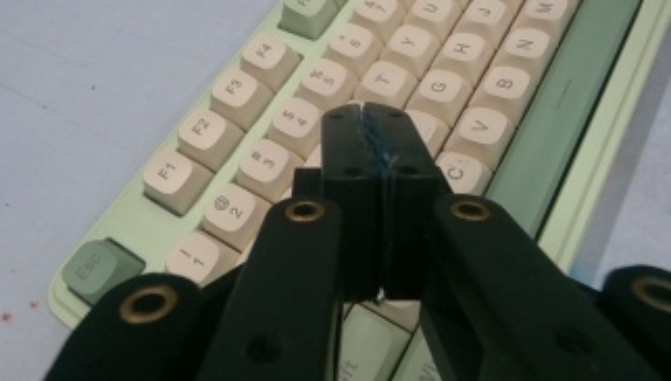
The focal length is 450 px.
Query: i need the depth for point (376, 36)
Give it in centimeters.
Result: It's roughly 16.9cm from the lens.
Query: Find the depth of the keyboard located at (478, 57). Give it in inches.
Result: Around 6.1in.
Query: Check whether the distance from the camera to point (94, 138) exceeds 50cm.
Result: No
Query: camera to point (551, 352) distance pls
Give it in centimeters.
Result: Roughly 4.7cm from the viewpoint.
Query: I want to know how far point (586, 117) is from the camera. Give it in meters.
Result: That's 0.143m.
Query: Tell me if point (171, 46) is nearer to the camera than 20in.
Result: Yes
